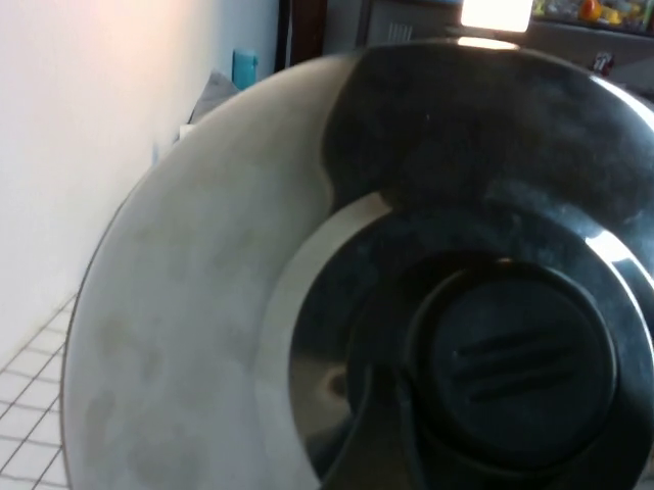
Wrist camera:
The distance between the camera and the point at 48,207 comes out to 796 millimetres.
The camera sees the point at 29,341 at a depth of 801 millimetres.
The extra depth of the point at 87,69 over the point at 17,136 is 146 millimetres.
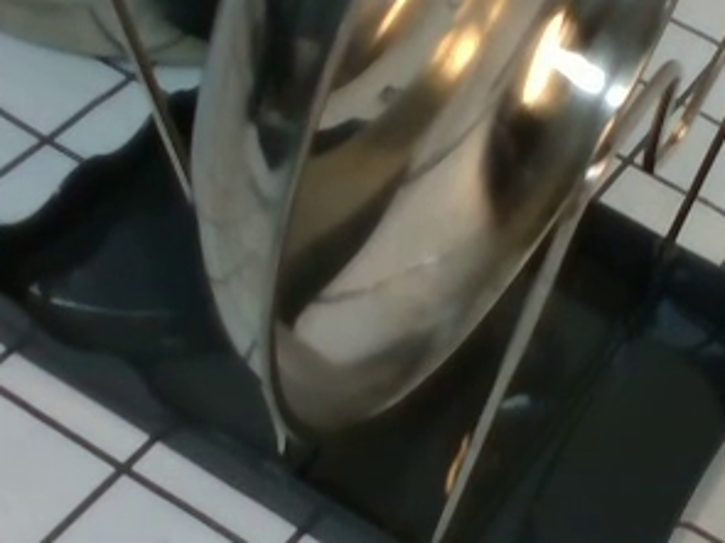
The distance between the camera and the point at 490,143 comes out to 375 millimetres.
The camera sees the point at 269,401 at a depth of 299 millimetres.
